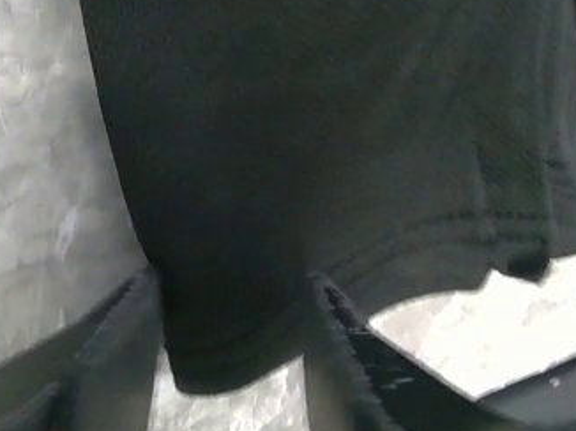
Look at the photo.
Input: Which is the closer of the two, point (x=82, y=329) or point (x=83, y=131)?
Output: Point (x=82, y=329)
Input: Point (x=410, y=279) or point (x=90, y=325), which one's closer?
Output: Point (x=90, y=325)
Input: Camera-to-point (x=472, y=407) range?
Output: Roughly 8.0 cm
